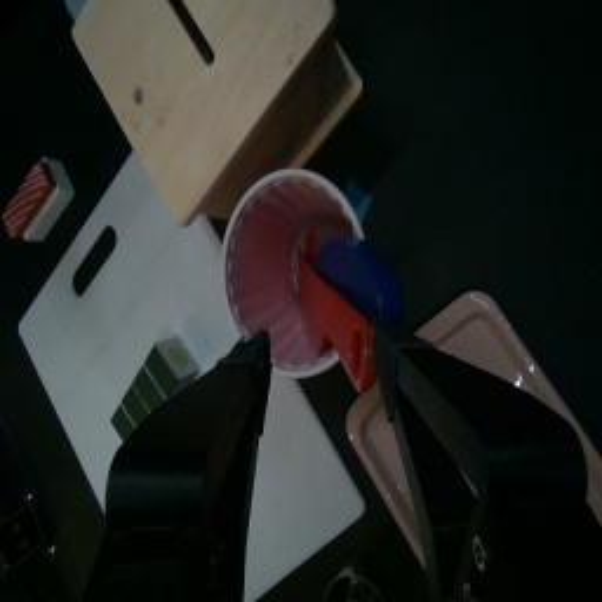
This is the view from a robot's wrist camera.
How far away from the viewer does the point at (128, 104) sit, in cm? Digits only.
28.1

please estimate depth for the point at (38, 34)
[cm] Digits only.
43.8

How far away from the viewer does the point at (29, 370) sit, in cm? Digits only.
46.8

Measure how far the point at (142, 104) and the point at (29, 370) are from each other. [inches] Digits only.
13.7

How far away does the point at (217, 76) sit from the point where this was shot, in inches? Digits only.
10.1

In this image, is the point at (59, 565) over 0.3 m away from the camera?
Yes.

